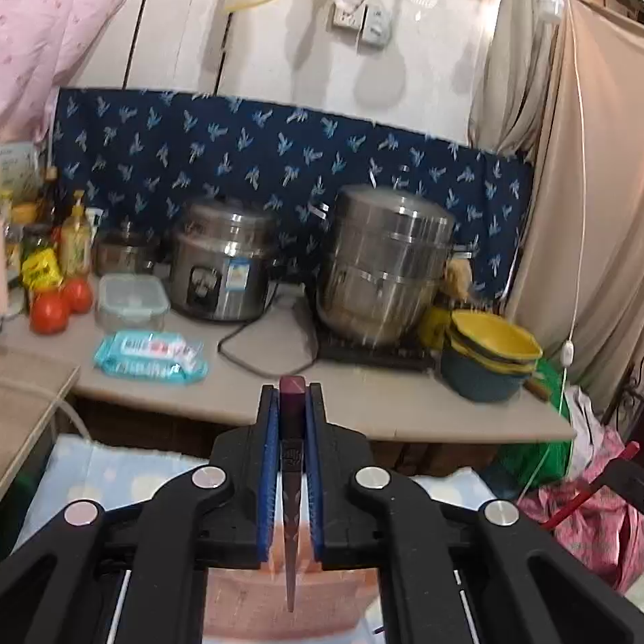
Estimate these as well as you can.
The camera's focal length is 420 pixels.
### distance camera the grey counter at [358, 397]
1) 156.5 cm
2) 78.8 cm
2

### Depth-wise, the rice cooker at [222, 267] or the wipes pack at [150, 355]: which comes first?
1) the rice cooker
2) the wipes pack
2

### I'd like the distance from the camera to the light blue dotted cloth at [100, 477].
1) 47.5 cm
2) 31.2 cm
1

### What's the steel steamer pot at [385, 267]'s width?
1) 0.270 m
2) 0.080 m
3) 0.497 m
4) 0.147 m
1

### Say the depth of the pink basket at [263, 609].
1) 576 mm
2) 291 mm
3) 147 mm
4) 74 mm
2

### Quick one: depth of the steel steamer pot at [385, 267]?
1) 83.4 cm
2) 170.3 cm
1

